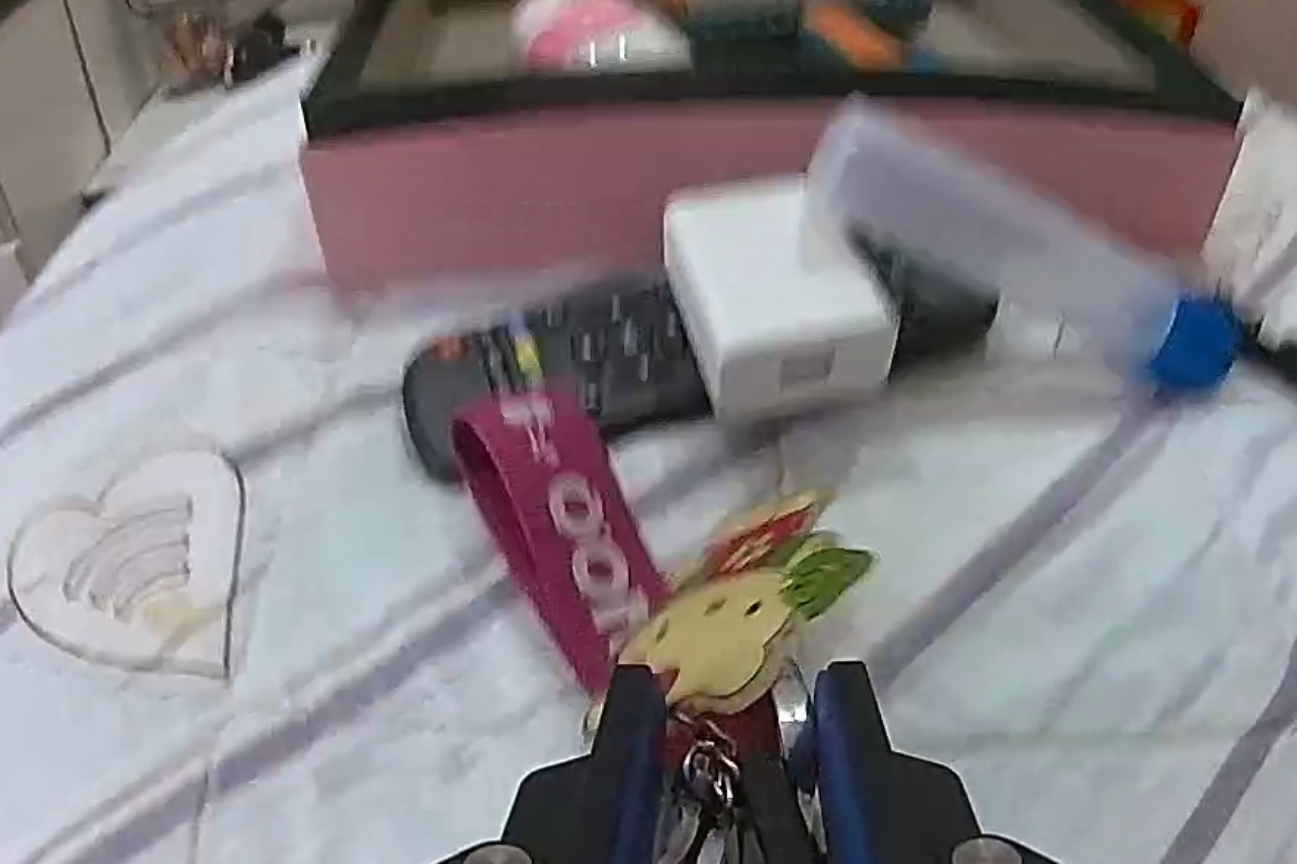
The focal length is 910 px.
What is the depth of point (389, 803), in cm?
13.7
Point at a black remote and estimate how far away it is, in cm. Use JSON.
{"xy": [607, 343], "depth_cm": 20.8}
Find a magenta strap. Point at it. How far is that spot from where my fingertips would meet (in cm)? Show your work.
Where the fingertips would meet: pixel (727, 693), depth ~ 13.1 cm
Magenta strap: pixel (533, 462), depth ~ 16.5 cm
Ahead = object depth - fingertip depth = 16.5 - 13.1 = 3.4 cm
Right of the fingertips ~ -3.6 cm
Down from the fingertips ~ -3.4 cm
Total distance = sqrt(ahead**2 + right**2 + down**2) = sqrt(3.4**2 + (-3.6)**2 + (-3.4)**2) = 6.0 cm
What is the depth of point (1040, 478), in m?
0.20
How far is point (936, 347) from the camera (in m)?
0.22
